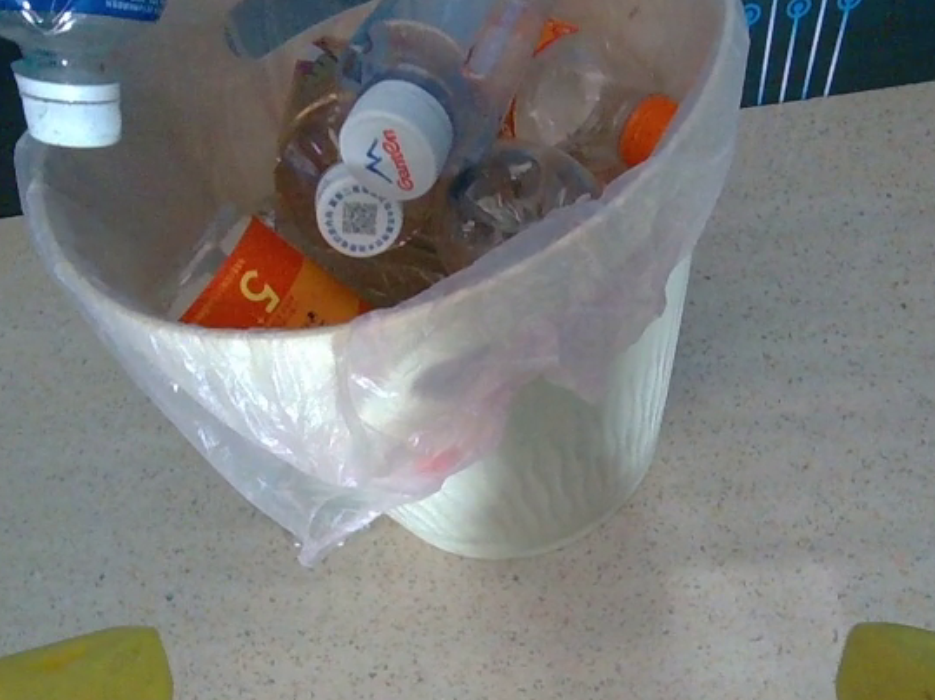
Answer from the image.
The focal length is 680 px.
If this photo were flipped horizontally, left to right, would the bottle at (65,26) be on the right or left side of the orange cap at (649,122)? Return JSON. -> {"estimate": "right"}
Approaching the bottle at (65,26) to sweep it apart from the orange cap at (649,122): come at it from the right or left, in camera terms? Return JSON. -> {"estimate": "right"}
